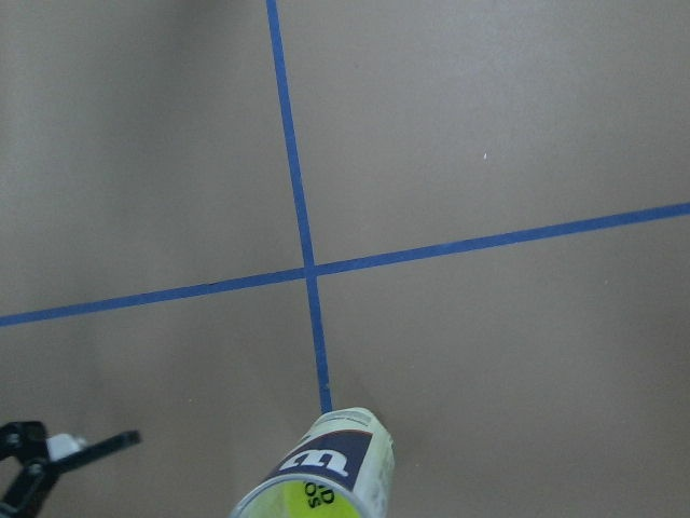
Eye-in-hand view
what depth is the spot at (x=171, y=413) at
Answer in centimeters.
Answer: About 46.1 cm from the camera.
How much distance separates the camera from the spot at (x=426, y=366)? Answer in centimeters.
Answer: It's roughly 43.5 cm from the lens.
Can you tell how far the spot at (x=364, y=307) is from the camera? Answer in centimeters.
Answer: The depth is 44.8 cm.
60 cm: is the spot at (x=460, y=454) farther than that from the camera? True or false?
Answer: false
How far into the scene is the spot at (x=344, y=383), counting from the camera? Answer in centimeters.
Answer: The spot at (x=344, y=383) sits about 44.2 cm away.
